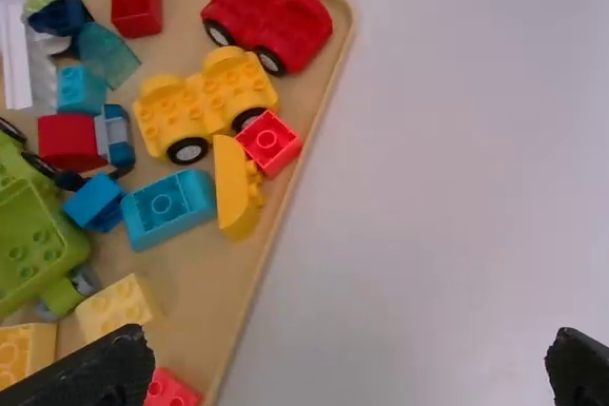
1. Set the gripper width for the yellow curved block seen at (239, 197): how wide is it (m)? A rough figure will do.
Around 0.03 m, I'd say.
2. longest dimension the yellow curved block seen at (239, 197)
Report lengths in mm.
About 65 mm, I think.
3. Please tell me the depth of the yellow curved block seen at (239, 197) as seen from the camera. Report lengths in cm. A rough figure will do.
The yellow curved block seen at (239, 197) sits about 25 cm away.
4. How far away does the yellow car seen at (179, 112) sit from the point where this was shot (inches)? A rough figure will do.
The camera is 11 in from the yellow car seen at (179, 112).
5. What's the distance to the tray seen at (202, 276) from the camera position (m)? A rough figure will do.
0.27 m, roughly.
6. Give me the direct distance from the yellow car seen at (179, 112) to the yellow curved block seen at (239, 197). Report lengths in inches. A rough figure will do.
Around 3 in.
